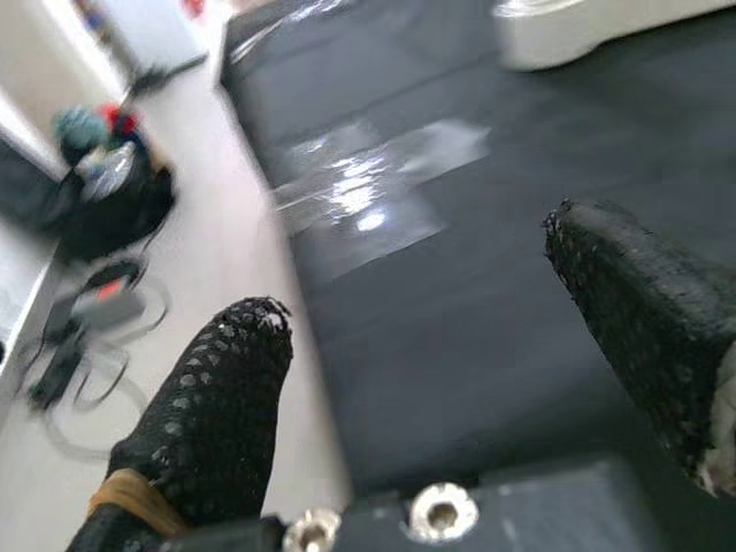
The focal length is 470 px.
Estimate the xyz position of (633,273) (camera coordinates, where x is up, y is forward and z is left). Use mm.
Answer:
(0, 73, -42)

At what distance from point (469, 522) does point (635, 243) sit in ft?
0.182

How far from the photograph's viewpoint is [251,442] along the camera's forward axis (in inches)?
3.02

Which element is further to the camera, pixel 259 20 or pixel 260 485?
pixel 259 20

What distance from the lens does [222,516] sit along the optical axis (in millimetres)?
68

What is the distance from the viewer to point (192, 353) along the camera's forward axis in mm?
79

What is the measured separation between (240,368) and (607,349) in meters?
0.066

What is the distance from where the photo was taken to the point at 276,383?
0.300 feet

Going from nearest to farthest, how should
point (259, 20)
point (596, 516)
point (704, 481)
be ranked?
point (596, 516), point (704, 481), point (259, 20)

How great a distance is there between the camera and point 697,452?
6.5cm

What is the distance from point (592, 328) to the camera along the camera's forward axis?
90mm

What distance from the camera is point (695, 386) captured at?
2.45 inches

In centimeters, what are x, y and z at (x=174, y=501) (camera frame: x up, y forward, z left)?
(-3.1, 6.3, 2.6)

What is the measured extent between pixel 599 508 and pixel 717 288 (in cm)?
3.9

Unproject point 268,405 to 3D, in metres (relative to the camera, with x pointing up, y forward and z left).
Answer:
(-0.025, 0.086, 0.018)

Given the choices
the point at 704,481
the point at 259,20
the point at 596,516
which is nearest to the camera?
the point at 596,516

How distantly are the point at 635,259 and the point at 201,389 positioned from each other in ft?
0.234

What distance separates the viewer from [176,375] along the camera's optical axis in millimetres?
75

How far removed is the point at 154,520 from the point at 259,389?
27mm

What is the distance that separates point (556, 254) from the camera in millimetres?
102

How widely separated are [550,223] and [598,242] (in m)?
0.024

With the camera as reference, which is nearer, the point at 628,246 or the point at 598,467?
the point at 598,467
